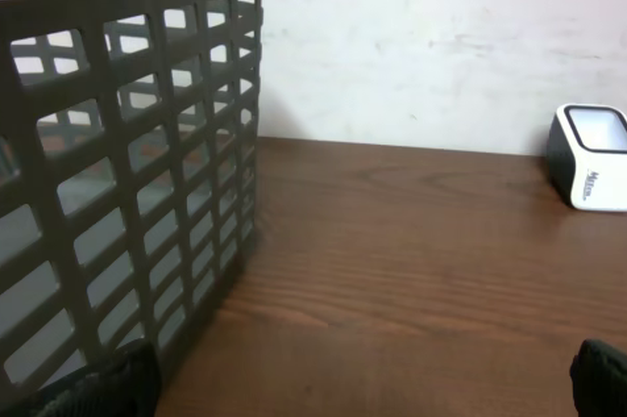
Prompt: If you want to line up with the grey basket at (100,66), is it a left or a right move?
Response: Left.

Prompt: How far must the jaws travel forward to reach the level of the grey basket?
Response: Approx. 3.4 inches.

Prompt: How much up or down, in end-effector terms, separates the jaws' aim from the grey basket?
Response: Up: 2.1 inches.

